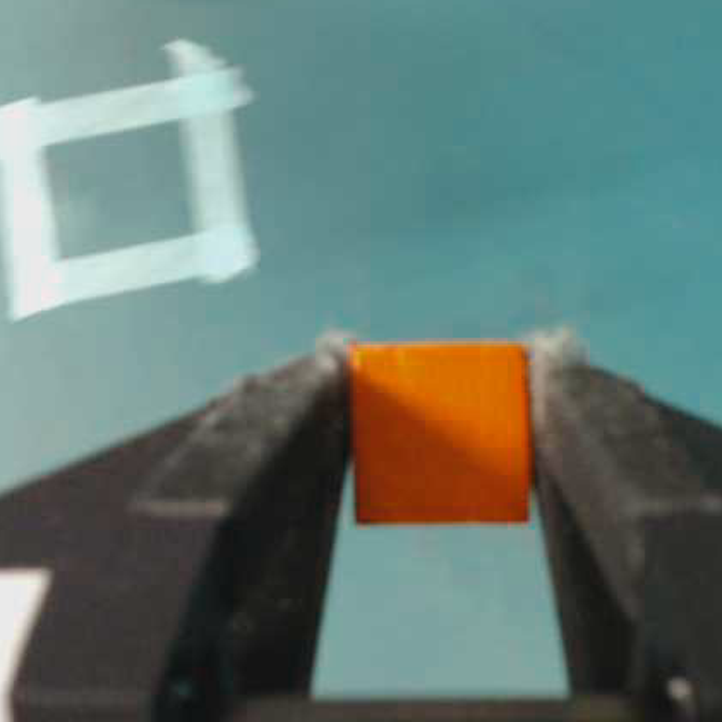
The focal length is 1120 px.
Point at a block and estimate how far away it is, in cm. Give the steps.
Position in the image: (439, 433)
Endpoints: (438, 344), (441, 524)
Size in the image = sqrt((441 - 438)^2 + (524 - 344)^2) = 180 px
Physical size ≈ 2.4 cm
Distance from the camera = focal length * physical size / size in the image = 1120 * 2.4 / 180 = 14.9 cm
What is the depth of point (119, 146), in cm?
31.2
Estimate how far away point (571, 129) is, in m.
0.314
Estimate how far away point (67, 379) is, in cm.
30.3
